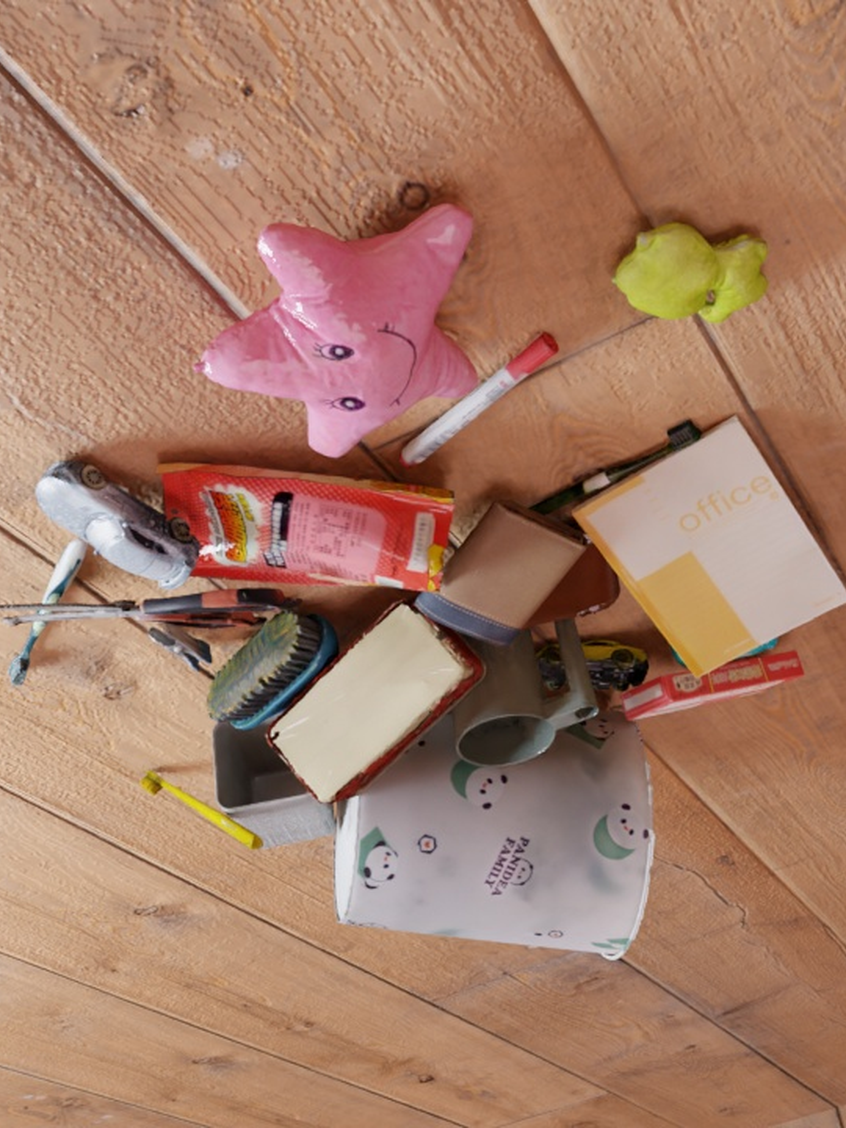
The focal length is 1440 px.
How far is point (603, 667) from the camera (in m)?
1.252
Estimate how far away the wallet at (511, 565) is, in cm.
110.2
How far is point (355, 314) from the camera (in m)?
0.845
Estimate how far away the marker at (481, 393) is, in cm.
98.7
